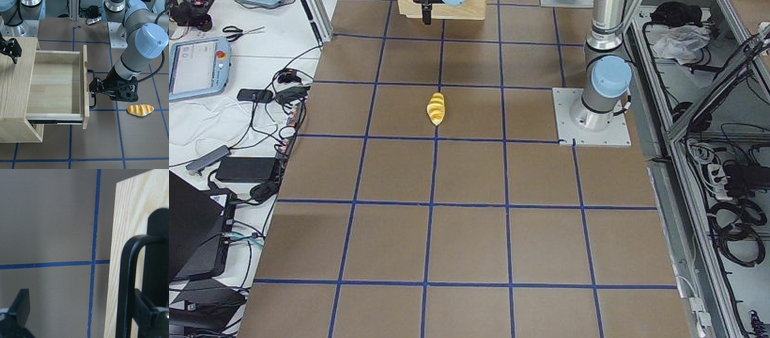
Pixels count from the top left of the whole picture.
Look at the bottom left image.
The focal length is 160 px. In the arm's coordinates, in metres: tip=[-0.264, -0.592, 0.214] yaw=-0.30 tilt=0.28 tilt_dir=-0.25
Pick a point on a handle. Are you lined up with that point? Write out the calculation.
Handle: pixel (126, 285)
Spot straight below the gripper: (47, 253)
Offset right in the picture ~ 0.029 m
Offset up in the picture ~ 0.017 m, after correcting for the viewing angle (in raw pixels, the point is below the landing spot)
Picture right, in the arm's axes = (cos(yaw), sin(yaw)) = (cos(-0.30), sin(-0.30)) = (0.955, -0.296)
Picture up, in the arm's axes = (-sin(yaw), cos(yaw)) = (0.296, 0.955)
Move = offset right * picture right + offset up * picture up = 0.029 * (0.955, -0.296) + 0.017 * (0.296, 0.955) = (0.033, 0.008) m
Target = tip + move = (-0.264, -0.592) + (0.033, 0.008) = (-0.231, -0.584) m
Distance to move = sqrt(0.033**2 + 0.008**2) = 0.034 m
Lined up (within 0.02 m)? 0.034 >= 0.02, so no
